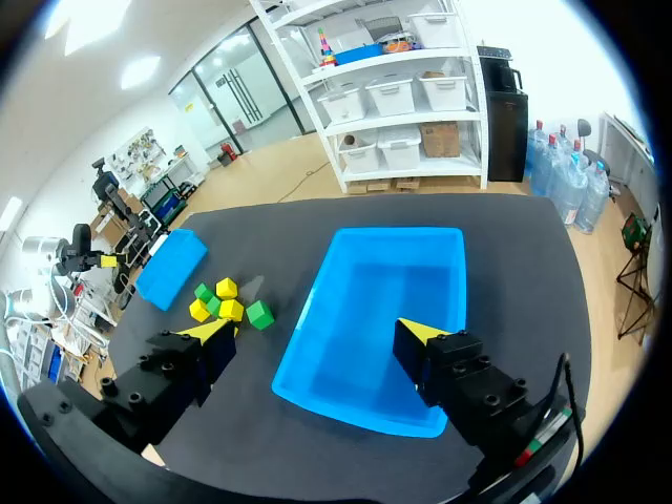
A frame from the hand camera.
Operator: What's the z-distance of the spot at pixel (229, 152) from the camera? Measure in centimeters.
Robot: 366.8 cm
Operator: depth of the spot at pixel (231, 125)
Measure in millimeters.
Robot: 3311 mm
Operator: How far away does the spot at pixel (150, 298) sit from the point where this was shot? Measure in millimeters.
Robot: 413 mm
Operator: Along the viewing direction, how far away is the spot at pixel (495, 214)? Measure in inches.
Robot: 11.8 in
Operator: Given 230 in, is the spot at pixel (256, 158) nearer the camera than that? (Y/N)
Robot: Y
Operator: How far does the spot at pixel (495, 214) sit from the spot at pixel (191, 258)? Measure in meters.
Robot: 0.685 m
